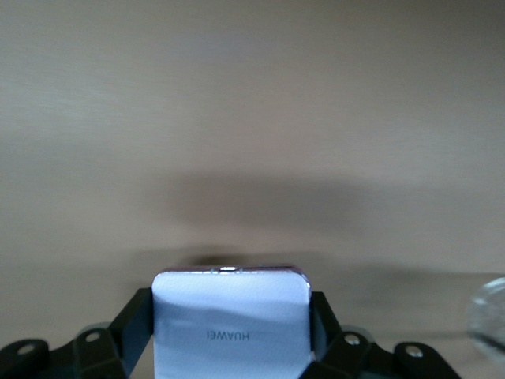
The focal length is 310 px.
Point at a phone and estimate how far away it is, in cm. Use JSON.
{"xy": [235, 323], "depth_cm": 13.8}
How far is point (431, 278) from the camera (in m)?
0.212
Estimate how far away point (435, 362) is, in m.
0.095
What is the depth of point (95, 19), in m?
0.164
